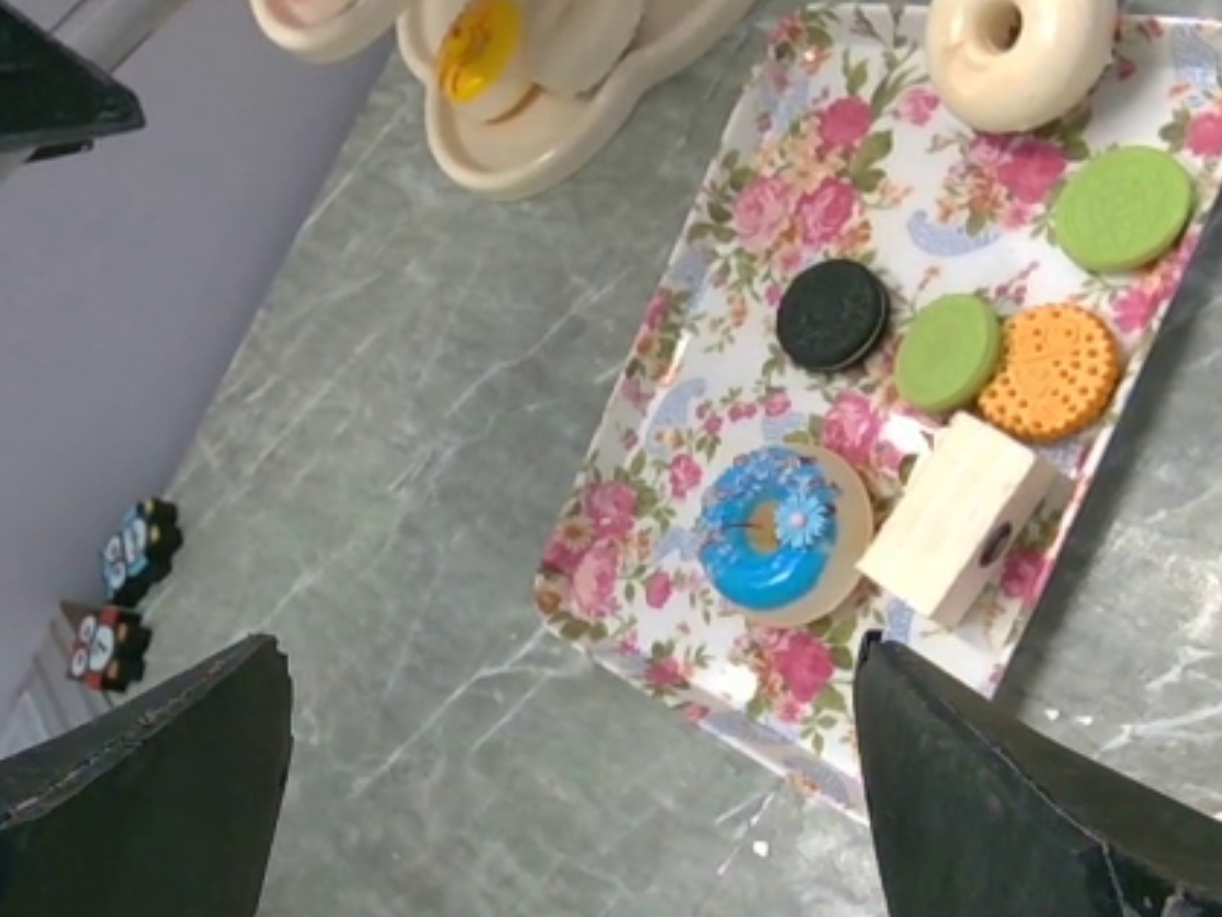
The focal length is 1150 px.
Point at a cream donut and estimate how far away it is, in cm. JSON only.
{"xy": [1019, 16], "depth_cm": 40.1}
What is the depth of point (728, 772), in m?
0.45
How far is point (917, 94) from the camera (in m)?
0.46
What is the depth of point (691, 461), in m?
0.49
